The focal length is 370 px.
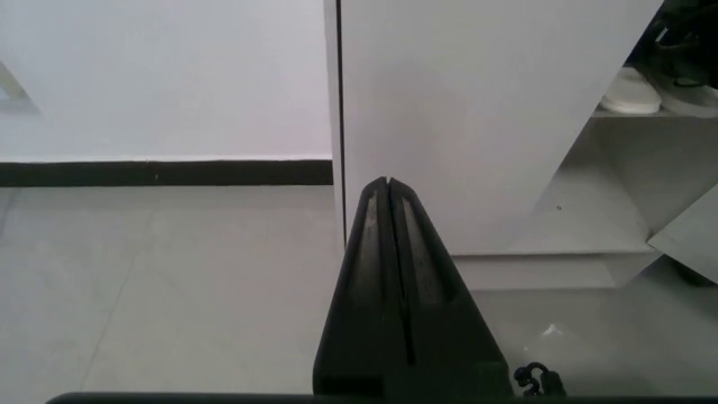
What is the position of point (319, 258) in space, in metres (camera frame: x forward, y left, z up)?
(0.556, 0.053, -0.078)

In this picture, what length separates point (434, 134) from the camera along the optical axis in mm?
290

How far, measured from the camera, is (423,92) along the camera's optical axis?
0.857 ft

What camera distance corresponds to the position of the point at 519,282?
534 mm

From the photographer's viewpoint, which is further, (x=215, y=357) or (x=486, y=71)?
(x=215, y=357)

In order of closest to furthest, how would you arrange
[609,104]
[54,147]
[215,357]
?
[609,104]
[215,357]
[54,147]

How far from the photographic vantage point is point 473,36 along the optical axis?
0.757ft

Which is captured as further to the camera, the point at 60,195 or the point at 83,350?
the point at 60,195

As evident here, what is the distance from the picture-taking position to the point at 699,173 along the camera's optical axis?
383mm

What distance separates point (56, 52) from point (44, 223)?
0.936 feet

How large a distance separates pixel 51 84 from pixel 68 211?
21.2 cm

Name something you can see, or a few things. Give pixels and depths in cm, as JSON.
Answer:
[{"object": "floor", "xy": [168, 293], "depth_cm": 52.2}]

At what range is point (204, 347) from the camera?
48.0cm

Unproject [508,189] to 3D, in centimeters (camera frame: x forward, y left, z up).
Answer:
(34.4, -14.8, 1.7)

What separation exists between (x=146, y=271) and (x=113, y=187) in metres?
0.185

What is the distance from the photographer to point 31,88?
0.494m

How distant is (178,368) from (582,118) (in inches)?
20.62

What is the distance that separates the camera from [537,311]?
521 millimetres
